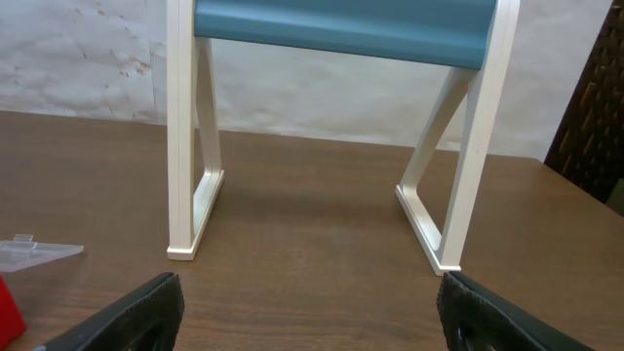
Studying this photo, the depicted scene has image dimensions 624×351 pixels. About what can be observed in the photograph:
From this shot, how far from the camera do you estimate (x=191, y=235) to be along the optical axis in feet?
1.05

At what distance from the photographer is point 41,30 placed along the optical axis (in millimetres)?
518

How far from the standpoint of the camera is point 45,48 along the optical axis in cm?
53.0

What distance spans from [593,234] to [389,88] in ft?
1.25

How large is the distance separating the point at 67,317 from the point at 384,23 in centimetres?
35.9

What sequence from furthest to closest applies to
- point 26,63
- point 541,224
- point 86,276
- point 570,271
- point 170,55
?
1. point 26,63
2. point 541,224
3. point 570,271
4. point 86,276
5. point 170,55

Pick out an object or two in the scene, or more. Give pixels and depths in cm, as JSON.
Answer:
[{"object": "stand", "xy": [340, 23], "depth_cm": 27.3}]

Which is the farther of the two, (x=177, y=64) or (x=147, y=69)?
(x=147, y=69)

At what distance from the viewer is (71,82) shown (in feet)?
1.83

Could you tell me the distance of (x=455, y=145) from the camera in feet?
2.17

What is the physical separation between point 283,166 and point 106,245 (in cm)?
26.6

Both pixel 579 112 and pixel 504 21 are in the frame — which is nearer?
pixel 504 21

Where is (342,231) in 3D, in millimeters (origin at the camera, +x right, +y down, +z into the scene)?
(39, 65, 389)

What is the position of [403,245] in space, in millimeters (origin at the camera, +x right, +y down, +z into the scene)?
(111, 80, 380)

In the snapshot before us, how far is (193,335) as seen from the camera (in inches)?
9.99

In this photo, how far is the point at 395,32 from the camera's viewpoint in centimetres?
27.7

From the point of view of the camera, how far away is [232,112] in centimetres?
59.9

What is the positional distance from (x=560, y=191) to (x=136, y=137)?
73.3cm
